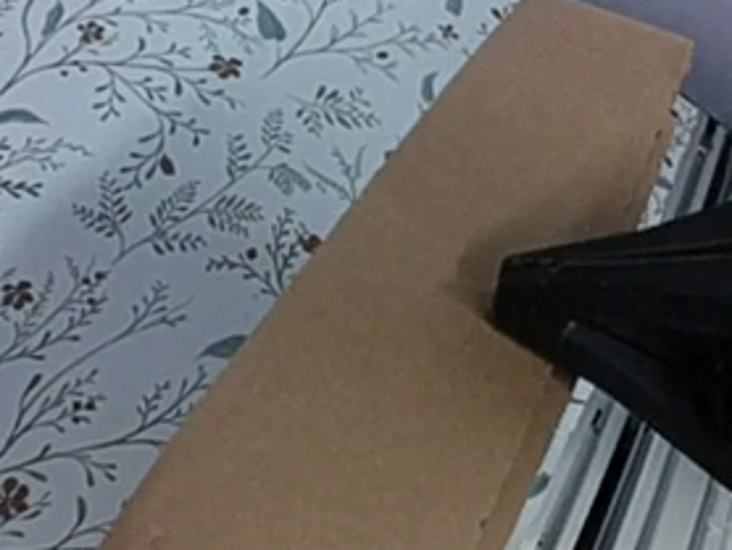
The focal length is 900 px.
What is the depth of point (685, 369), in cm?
20.6
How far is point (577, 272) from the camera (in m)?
0.19
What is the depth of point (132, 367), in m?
0.36
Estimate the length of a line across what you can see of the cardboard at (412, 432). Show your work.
Real size ≈ 6.4 cm
Endpoints: (264, 324), (517, 508)
Size in the image = √((517 − 264)² + (508 − 324)²) = 313 px
